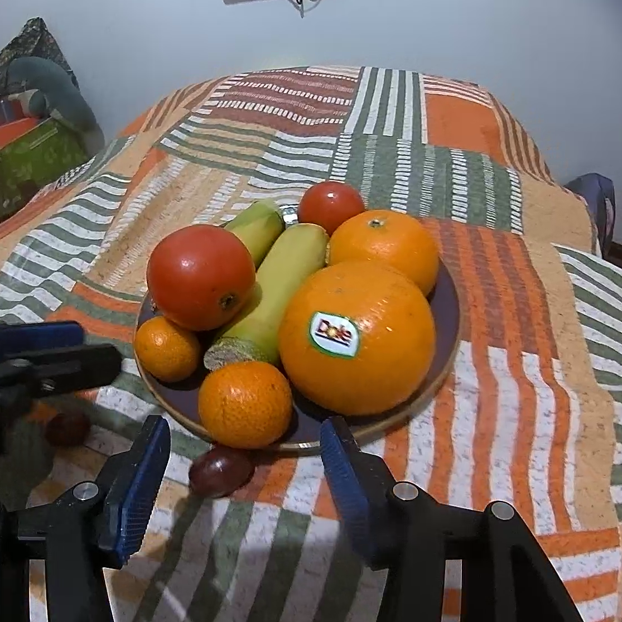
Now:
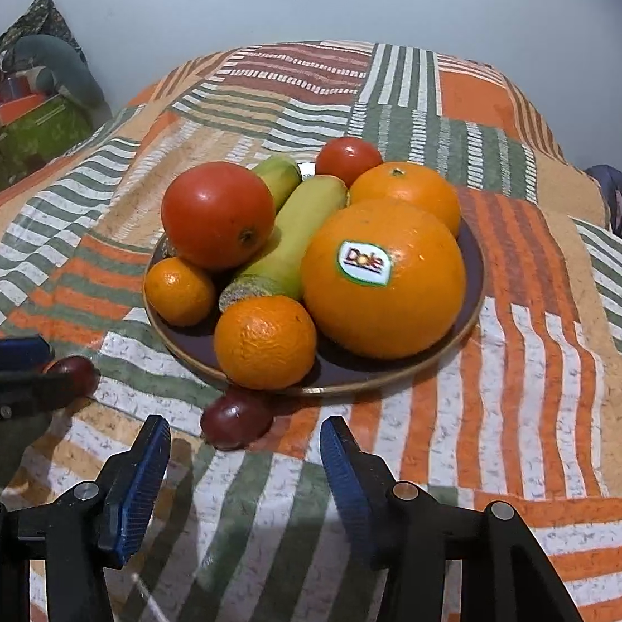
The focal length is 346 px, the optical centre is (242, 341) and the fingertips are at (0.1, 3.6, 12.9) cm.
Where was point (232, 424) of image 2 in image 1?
[216, 477]
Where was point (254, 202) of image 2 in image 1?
[234, 268]
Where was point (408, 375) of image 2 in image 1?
[381, 428]
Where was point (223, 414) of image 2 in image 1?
[208, 469]
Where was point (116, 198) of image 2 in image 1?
[106, 244]
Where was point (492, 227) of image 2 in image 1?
[473, 266]
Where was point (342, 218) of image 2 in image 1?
[317, 284]
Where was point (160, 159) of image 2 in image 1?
[149, 201]
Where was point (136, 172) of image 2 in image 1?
[125, 215]
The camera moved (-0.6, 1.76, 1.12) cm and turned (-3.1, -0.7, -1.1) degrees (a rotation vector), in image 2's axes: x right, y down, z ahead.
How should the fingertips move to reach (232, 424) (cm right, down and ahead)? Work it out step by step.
Same point in image 1: (216, 477)
Lens distortion: too large to triangulate
Depth ≈ 12.5 cm
Right of the camera = (x - centre x) · depth / focal length = (232 - 242) · 12.5 / 346 = -0.4 cm
Down from the camera = (y - centre y) · depth / focal length = (424 - 341) · 12.5 / 346 = 3.0 cm
From the fingertips = (right, down, depth) - fingertips = (-0.4, 3.0, 12.5) - (0.1, 3.6, 12.9) = (-0.5, -0.6, -0.4) cm
Is that point where the fingertips would close? yes
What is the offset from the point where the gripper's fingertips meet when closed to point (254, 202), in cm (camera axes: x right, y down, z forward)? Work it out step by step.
Same point in image 1: (234, 268)
Lens distortion: too large to triangulate
Depth ≈ 13.2 cm
Right of the camera ≈ 0.5 cm
Down from the camera ≈ -5.6 cm
From the fingertips = (right, down, depth) - fingertips = (0.5, -5.6, 13.2) - (0.1, 3.6, 12.9) = (0.4, -9.2, 0.3) cm
Is that point where the fingertips would close? no
